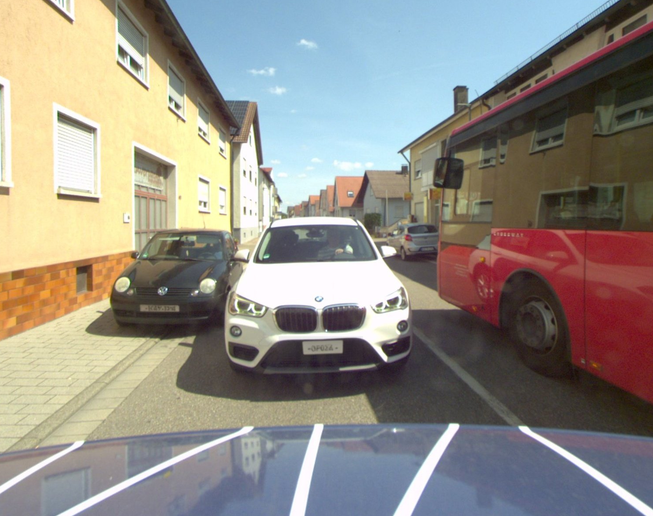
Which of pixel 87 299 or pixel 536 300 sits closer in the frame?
pixel 536 300

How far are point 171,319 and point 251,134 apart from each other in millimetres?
28740

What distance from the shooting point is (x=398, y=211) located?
44787 mm

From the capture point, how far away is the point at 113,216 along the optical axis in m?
8.10

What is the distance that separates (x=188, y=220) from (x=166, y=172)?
7.10ft

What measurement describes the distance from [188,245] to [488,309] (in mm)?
4707

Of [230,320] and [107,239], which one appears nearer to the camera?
[230,320]

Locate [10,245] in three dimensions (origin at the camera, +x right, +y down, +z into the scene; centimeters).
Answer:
(-423, -19, 527)

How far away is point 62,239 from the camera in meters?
6.40

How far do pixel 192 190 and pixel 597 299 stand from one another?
13.4 meters

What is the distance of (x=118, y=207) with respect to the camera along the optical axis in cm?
837

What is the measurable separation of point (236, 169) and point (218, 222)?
833 centimetres

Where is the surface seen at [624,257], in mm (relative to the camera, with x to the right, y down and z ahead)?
(2075, -13, 2839)

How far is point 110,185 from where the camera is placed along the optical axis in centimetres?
799

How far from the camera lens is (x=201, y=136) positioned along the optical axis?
1594 cm

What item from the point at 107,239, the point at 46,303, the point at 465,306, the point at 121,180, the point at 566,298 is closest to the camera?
the point at 566,298

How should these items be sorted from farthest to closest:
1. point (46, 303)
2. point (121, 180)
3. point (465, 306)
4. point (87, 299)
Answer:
1. point (121, 180)
2. point (87, 299)
3. point (46, 303)
4. point (465, 306)

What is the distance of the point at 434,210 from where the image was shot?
81.1 ft

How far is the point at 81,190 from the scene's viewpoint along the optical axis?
23.2ft

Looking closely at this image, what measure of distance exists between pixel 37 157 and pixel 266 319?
189 inches

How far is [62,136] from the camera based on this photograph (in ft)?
21.1

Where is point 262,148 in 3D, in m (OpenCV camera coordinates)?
(-5.98, -10.16, 35.98)

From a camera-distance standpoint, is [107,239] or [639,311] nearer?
[639,311]
